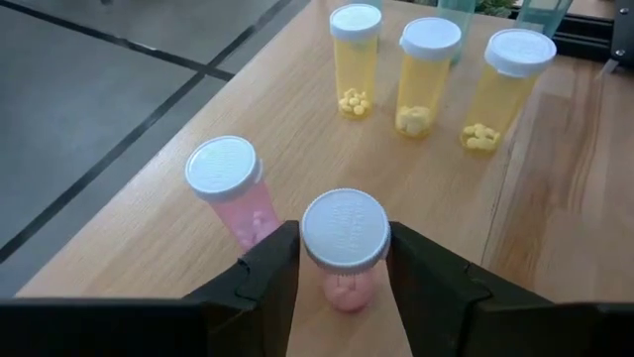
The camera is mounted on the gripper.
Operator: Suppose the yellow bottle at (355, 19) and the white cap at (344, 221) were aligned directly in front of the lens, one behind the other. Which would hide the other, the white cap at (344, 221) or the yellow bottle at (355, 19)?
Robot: the white cap
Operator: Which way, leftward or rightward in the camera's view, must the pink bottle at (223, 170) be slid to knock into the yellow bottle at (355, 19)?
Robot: rightward
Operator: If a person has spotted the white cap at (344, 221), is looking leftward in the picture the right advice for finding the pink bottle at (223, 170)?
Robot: yes
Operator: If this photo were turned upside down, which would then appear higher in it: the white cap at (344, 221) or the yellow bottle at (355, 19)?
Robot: the white cap
